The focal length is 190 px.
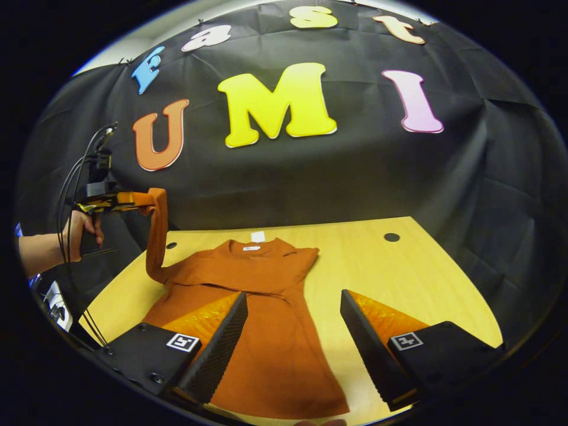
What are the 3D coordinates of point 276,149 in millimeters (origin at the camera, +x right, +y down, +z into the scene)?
(-26, -223, 558)

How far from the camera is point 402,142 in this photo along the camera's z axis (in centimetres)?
47.8

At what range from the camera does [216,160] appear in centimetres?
60.8

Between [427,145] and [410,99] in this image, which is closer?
[410,99]

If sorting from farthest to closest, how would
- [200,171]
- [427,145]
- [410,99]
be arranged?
1. [200,171]
2. [427,145]
3. [410,99]

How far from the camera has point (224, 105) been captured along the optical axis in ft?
1.717

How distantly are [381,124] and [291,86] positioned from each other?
0.304 meters

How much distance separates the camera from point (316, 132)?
0.513m

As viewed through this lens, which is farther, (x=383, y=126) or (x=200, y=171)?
(x=200, y=171)

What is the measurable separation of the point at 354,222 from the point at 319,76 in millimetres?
586

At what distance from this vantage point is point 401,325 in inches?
2.94

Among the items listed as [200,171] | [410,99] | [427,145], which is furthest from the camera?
[200,171]

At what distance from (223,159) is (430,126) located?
0.716 m

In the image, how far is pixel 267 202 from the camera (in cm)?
66.8

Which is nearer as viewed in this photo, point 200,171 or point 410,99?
point 410,99

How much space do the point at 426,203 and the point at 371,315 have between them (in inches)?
27.19

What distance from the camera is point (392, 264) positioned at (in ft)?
1.339

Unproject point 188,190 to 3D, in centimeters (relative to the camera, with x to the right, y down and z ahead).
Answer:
(-38.1, -10.4, 68.3)

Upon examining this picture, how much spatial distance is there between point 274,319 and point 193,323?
0.279m

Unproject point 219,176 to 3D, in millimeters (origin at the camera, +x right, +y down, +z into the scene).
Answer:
(-228, -148, 634)

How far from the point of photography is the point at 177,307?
1.133ft

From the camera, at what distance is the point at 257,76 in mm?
460

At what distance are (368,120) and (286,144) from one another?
270mm
